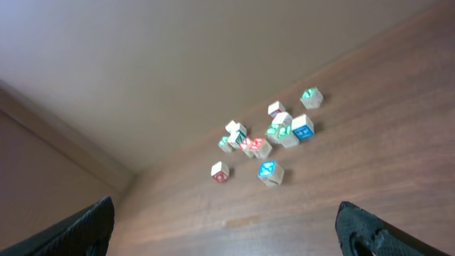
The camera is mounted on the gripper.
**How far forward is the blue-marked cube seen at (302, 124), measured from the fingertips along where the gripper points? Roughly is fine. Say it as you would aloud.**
Three hundred fourteen millimetres.

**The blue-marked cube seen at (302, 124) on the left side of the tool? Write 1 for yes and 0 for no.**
0

